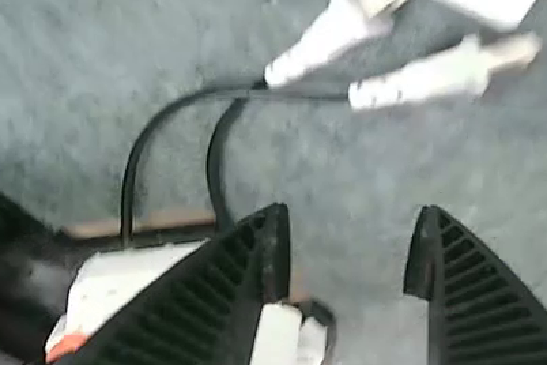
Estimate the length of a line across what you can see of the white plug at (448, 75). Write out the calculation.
Actual size ~ 5.4 cm
Opposite edges: (368, 108), (537, 39)
Apparent size = sqrt((537 - 368)**2 + (108 - 39)**2) = 183 px
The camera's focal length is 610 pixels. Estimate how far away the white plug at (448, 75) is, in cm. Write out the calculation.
Distance from the camera = focal length * actual size / apparent size = 610 * 5.4 / 183 = 18.0 cm
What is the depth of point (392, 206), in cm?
21.3
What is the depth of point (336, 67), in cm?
18.7
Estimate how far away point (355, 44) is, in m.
0.183
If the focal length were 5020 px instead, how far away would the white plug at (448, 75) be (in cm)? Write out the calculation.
Distance from the camera = focal length * actual size / apparent size = 5020 * 5.4 / 183 = 148.1 cm
